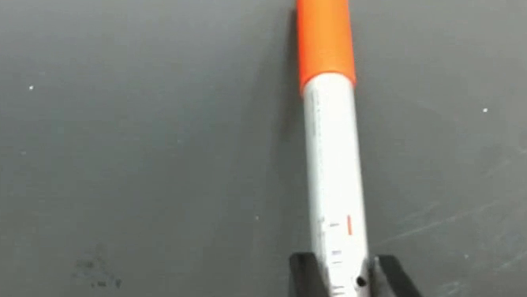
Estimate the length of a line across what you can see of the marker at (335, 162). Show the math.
Real span ≈ 1.6 cm
Endpoints: (308, 165), (359, 161)
Apparent span = √((359 − 308)² + (165 − 161)²) = 51 px
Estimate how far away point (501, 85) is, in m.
0.237
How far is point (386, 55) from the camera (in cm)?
23.2
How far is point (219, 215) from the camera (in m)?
0.236
